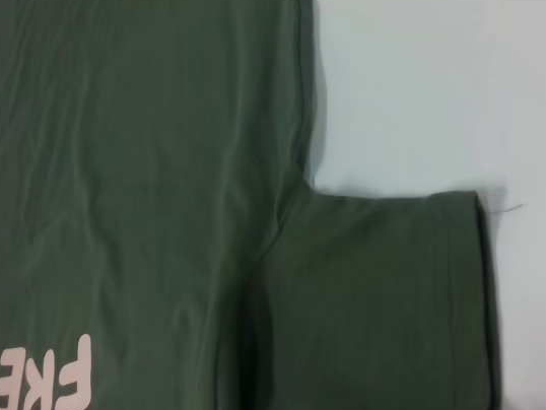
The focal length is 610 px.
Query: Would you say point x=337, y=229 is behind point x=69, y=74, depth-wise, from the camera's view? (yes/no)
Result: No
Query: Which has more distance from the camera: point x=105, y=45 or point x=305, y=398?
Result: point x=105, y=45
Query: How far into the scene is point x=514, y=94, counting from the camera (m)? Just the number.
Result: 0.259
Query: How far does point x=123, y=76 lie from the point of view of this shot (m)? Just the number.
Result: 0.455
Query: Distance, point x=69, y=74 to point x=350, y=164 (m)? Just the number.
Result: 0.305
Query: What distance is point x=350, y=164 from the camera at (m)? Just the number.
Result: 0.301
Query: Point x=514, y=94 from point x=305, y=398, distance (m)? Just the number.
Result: 0.156
